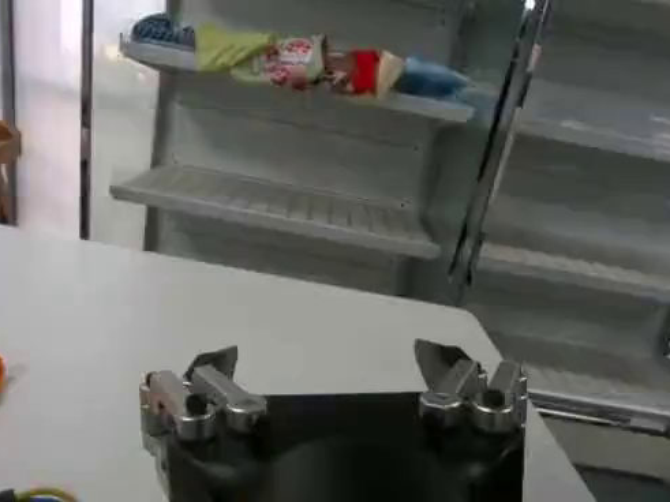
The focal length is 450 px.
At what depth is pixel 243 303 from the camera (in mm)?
564

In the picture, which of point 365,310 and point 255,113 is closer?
point 365,310

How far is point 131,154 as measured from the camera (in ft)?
5.675

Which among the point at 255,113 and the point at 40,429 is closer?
the point at 40,429

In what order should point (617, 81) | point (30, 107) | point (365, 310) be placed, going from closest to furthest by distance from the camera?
point (365, 310) → point (617, 81) → point (30, 107)

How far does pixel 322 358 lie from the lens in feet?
1.586

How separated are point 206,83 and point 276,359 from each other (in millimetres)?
1234

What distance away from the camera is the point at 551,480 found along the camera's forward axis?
376 mm

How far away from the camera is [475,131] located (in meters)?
1.134

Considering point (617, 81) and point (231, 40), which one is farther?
point (617, 81)

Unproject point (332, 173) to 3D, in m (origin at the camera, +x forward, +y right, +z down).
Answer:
(1.531, -0.011, -0.259)

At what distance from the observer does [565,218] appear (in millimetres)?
1562

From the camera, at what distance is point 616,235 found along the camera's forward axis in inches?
62.09

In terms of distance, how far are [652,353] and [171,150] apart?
1.869 metres

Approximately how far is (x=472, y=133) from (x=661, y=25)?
0.605 metres

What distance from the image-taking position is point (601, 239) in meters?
1.584

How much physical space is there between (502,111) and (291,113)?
0.698 meters

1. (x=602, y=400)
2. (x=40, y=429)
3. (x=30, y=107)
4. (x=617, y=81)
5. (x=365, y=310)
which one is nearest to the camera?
(x=40, y=429)

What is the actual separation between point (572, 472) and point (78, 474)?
0.393m

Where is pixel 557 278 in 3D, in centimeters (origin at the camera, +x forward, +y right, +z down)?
(124.8, 60.6, 7.7)

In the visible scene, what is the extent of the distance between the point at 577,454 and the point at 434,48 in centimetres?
128.5

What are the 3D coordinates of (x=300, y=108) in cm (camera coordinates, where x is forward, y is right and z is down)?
(146.6, -11.2, -45.9)

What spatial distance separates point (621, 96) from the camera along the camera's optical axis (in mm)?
1458
